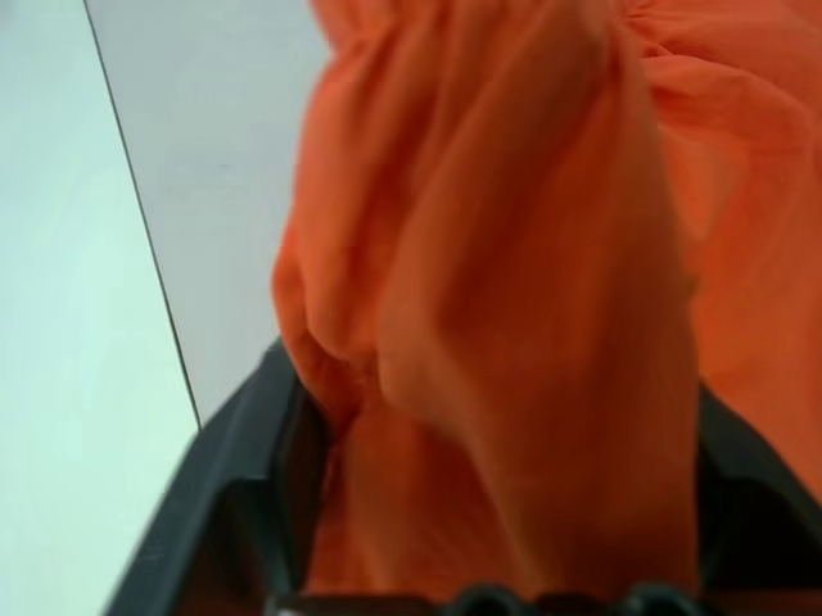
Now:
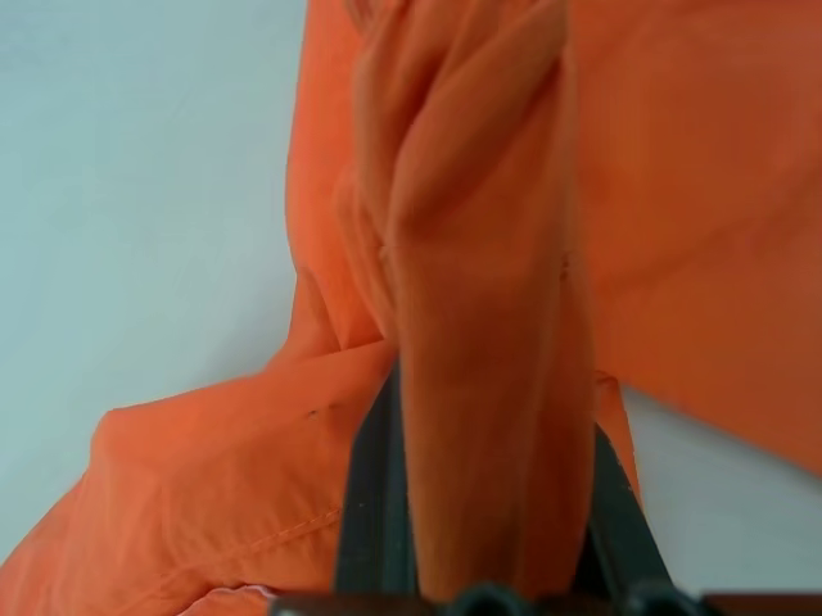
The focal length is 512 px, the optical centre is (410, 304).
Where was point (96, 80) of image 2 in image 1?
[226, 188]
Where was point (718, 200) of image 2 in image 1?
out of view
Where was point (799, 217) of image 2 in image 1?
out of view
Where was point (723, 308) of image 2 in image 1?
out of view
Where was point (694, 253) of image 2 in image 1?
out of view
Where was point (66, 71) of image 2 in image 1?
[201, 186]
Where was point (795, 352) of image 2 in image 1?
out of view
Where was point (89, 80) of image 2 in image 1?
[220, 189]
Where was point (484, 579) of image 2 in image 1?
on the gripper
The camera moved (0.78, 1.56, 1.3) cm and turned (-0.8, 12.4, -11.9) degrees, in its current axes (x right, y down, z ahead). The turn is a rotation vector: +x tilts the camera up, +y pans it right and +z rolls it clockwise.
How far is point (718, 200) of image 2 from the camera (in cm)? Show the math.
Match in image 1: out of view, so can't triangulate
Depth ≈ 16.4 cm
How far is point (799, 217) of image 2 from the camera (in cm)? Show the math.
Match in image 1: out of view, so can't triangulate
Depth ≈ 16.0 cm
